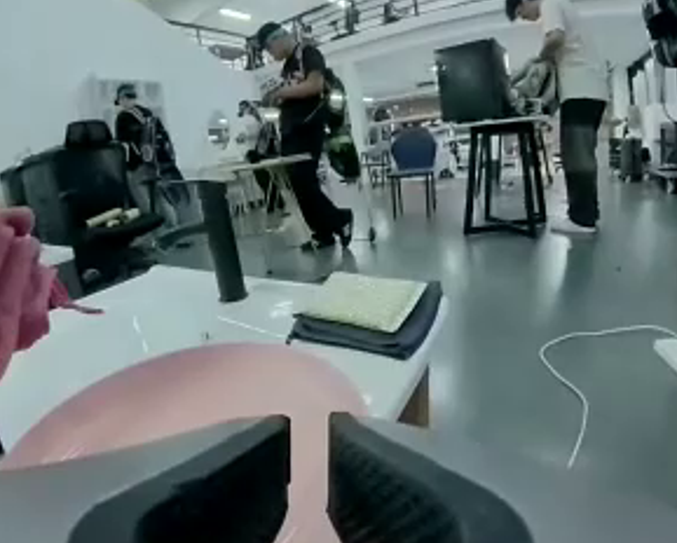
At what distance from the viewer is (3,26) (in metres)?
1.748

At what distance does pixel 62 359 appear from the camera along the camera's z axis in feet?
1.322

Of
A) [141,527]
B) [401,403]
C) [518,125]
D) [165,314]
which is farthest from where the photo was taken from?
[518,125]

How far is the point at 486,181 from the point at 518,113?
26.48 inches

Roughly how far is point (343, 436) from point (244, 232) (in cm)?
352.2

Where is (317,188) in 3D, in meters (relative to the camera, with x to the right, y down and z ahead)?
(-0.127, -0.518, 2.173)

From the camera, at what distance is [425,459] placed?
0.079m

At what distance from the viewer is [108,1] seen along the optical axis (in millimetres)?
2632

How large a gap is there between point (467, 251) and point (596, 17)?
4.458 meters

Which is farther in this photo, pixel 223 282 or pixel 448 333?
pixel 448 333

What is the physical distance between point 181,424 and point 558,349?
1.172 meters

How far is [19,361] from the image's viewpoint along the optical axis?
1.309 ft

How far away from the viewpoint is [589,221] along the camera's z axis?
81.78 inches

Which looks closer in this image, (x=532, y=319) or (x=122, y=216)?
(x=532, y=319)

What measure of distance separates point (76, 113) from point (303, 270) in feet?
8.324

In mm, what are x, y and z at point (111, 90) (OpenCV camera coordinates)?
(-2187, -1752, 2778)

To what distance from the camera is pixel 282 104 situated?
2062 millimetres

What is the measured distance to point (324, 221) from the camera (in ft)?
7.542

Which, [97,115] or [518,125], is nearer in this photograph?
[518,125]

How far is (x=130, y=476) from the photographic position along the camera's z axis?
6.4 cm

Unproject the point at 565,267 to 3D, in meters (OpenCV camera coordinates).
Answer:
(1.142, -0.004, 1.657)

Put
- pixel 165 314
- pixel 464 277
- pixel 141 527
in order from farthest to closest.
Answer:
pixel 464 277
pixel 165 314
pixel 141 527

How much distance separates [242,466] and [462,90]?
229.1cm
